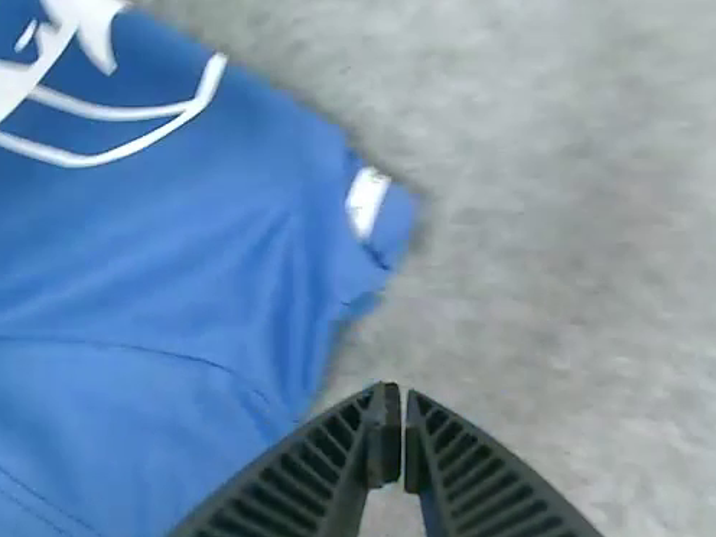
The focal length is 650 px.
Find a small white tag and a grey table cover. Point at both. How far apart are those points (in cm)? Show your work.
Small white tag: at (364, 204), depth ≈ 27.7 cm
Grey table cover: at (663, 240), depth ≈ 33.3 cm
Offset across the image ≈ 14.7 cm
Depth offset = 33.3 − 27.7 = 5.6 cm
Straight-line distance = √(offset across the image² + depth offset²) = √(14.7² + 5.6²) = 15.7 cm
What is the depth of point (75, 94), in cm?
25.2
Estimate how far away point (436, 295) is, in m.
0.299
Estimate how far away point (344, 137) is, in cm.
28.3
